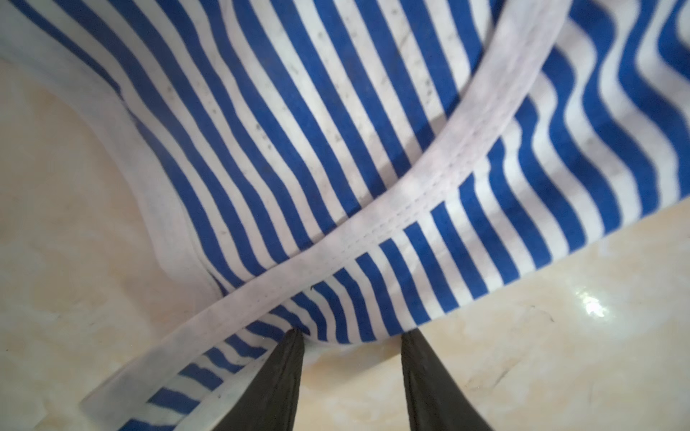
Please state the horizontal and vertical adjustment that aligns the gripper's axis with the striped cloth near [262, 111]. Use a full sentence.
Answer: The offset is 2.4 centimetres to the left and 8.0 centimetres up.
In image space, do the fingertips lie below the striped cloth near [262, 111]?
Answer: Yes.
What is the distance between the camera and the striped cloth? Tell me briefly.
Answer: It's 7.0 centimetres away.
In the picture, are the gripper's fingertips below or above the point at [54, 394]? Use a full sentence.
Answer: In the picture, the gripper's fingertips are above the point at [54, 394].
